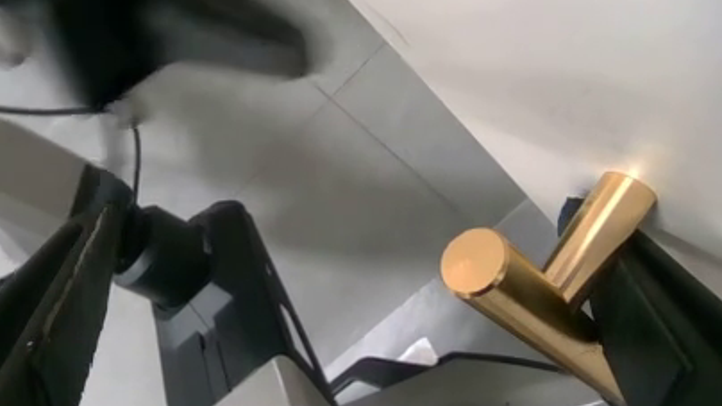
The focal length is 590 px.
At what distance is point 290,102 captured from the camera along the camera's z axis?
662mm

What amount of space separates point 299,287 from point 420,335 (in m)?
0.214

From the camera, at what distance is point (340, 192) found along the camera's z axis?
2.543 ft

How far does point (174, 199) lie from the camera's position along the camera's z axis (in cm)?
67.9

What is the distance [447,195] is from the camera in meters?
0.854

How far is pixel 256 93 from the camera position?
0.640 meters

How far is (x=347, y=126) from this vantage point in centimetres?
71.2

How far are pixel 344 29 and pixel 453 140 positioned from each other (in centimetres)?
23.3

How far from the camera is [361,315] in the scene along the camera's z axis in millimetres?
966

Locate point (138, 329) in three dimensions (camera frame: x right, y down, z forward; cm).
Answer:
(-30.0, 17.0, 74.8)

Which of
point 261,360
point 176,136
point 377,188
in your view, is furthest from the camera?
point 377,188

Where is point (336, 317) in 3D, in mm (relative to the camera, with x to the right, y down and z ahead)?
(-43, 187, 947)

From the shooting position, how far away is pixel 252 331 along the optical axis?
48.0 centimetres

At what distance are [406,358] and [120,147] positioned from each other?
1.830 feet

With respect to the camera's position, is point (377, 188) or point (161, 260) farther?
point (377, 188)

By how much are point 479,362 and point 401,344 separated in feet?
1.153

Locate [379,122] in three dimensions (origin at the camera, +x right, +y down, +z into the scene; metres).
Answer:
(0.020, -0.098, 0.725)

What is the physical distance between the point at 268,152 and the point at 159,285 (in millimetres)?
242

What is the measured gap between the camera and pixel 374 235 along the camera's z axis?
85.5 centimetres

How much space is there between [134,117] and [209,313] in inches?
9.25

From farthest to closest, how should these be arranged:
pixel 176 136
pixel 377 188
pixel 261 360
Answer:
pixel 377 188 > pixel 176 136 > pixel 261 360

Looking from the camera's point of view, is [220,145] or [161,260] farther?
[220,145]

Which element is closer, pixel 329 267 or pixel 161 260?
pixel 161 260
